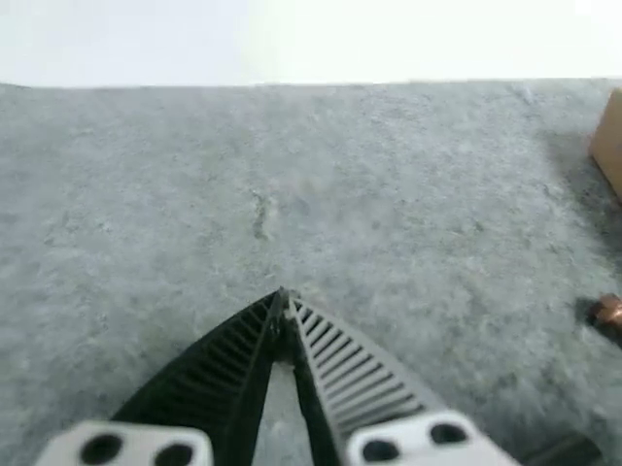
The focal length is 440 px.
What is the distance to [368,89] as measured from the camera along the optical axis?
437 millimetres

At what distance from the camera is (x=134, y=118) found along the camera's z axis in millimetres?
434

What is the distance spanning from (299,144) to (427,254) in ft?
0.53

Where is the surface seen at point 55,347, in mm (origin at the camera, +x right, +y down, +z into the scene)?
(-142, 63, 245)

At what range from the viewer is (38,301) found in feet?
0.89

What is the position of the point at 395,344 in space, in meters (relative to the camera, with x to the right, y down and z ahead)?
(0.044, 0.058, 0.228)

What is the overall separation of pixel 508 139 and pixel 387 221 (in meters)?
0.14

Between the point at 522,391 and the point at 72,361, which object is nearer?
the point at 522,391

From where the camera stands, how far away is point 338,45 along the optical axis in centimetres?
42.6

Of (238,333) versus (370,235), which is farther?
(370,235)

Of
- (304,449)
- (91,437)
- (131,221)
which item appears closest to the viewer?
(91,437)

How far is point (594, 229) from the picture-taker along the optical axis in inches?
10.91

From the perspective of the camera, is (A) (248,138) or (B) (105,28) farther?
(B) (105,28)

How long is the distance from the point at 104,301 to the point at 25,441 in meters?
0.08

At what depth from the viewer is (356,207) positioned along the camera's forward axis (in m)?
0.31

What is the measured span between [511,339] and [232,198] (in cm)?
20.9

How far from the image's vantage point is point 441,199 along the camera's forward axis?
0.31 metres

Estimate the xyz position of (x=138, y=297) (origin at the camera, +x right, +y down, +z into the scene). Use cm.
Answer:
(-10.4, 3.9, 26.7)

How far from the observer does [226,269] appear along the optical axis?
277mm

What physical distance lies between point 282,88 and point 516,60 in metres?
0.23

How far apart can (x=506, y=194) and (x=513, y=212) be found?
1.8 cm

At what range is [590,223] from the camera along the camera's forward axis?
0.922 ft

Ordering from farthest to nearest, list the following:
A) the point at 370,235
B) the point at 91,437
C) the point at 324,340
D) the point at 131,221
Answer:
the point at 131,221, the point at 370,235, the point at 324,340, the point at 91,437
